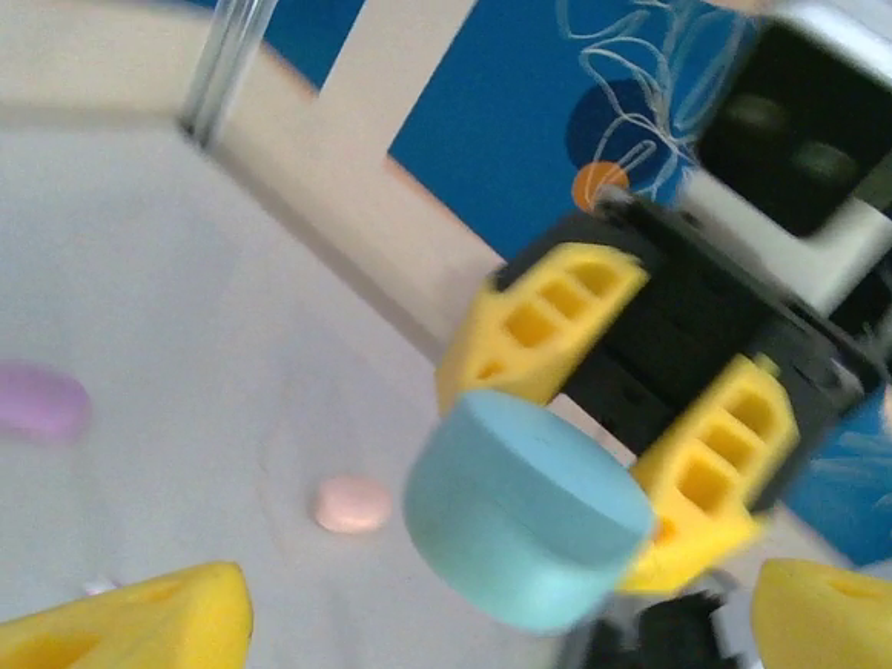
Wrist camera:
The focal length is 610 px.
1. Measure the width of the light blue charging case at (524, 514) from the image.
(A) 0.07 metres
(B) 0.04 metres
(B)
